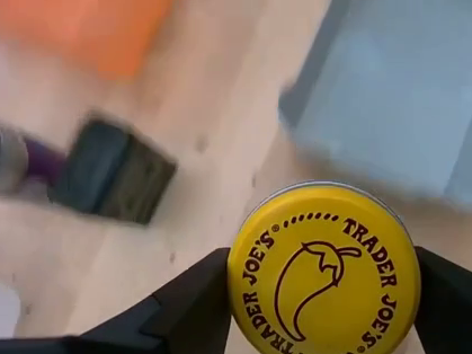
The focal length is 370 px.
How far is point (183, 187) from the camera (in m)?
0.283
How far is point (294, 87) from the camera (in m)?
0.227
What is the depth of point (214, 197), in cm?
28.1
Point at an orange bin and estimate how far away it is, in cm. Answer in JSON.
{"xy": [96, 31], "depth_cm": 29.8}
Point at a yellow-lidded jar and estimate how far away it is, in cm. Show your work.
Pixel: (324, 276)
Edge pixels: (229, 279), (419, 279)
Size in the image = 419 - 229 = 190 px
Actual size: about 4.5 cm
Distance = focal length * actual size / size in the image = 370 * 4.5 / 190 = 8.8 cm
